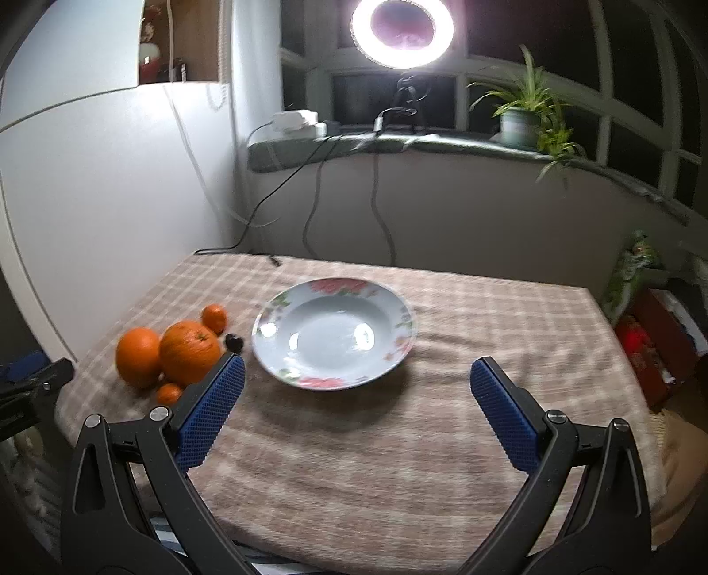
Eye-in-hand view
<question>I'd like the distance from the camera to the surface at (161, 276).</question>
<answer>Somewhere near 46.9 centimeters.</answer>
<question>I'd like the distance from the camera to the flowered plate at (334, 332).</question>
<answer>Somewhere near 33.2 centimeters.</answer>
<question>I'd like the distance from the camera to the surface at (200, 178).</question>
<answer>Somewhere near 54.4 centimeters.</answer>
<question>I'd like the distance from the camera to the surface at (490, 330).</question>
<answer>Somewhere near 33.6 centimeters.</answer>
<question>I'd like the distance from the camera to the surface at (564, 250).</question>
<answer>Somewhere near 59.3 centimeters.</answer>
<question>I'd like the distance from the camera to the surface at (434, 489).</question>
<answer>Somewhere near 17.4 centimeters.</answer>
